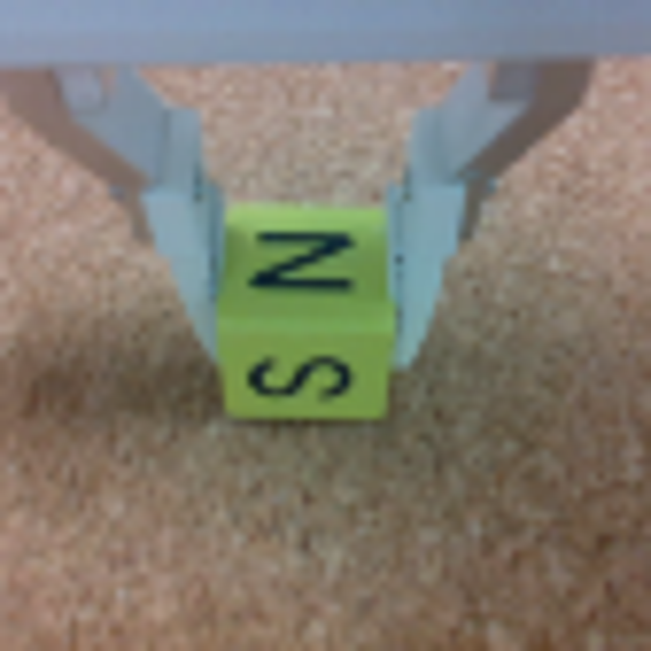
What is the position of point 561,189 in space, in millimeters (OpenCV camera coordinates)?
(71, -43, 254)

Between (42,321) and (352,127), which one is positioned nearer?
(42,321)

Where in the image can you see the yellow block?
(306, 321)

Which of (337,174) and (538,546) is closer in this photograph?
(538,546)

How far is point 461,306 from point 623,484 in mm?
63

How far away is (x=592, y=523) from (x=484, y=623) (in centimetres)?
3.6

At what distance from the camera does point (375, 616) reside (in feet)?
0.581

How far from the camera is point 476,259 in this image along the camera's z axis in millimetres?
236

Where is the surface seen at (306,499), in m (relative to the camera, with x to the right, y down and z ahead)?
(-0.006, 0.041, 0.192)

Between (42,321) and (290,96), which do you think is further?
(290,96)

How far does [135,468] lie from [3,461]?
0.031 meters

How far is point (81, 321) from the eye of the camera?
0.218 m

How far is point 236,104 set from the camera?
0.264 m

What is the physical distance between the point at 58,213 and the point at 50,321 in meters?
0.040

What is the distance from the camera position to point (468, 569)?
0.183 meters

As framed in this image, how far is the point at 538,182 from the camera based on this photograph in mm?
256

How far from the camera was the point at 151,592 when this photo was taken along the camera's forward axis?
0.178m

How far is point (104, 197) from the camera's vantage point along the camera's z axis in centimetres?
24.6
